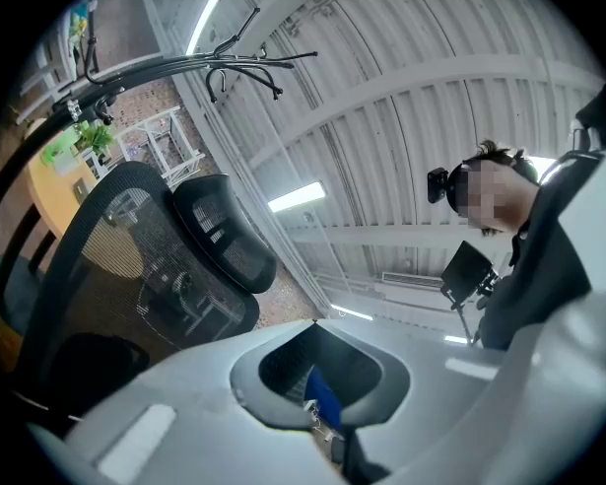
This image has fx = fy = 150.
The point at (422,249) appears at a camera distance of 5.8 feet.
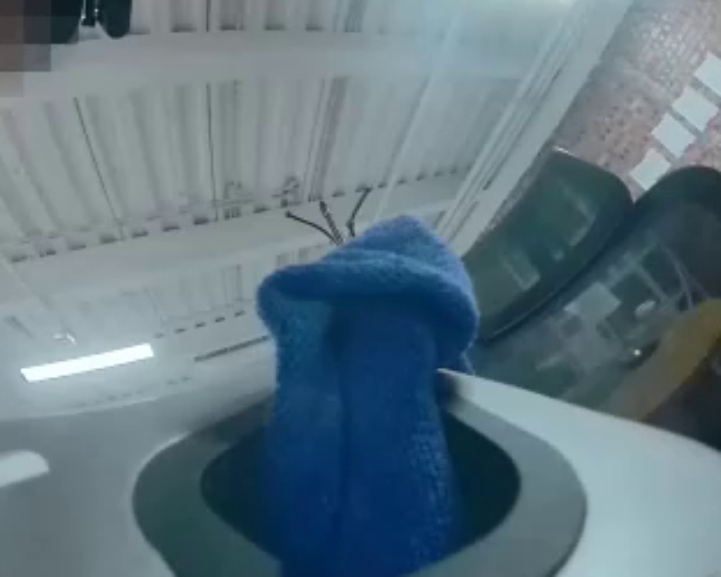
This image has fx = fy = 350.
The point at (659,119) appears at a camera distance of 6.0 feet.
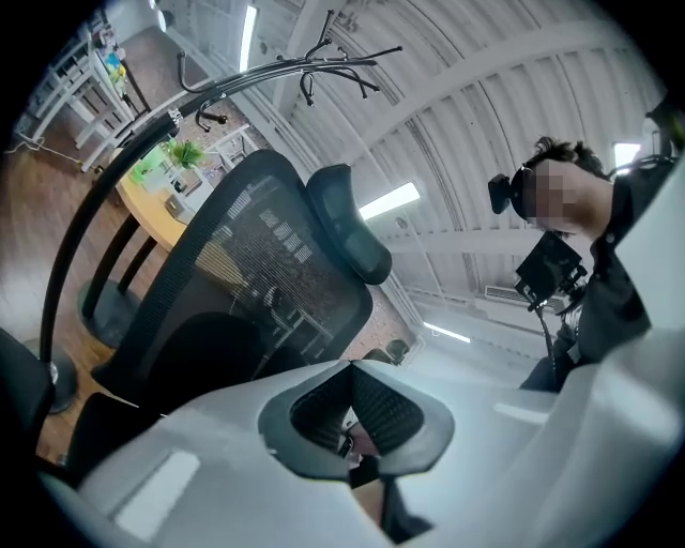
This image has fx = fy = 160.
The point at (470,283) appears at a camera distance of 7.6 feet.
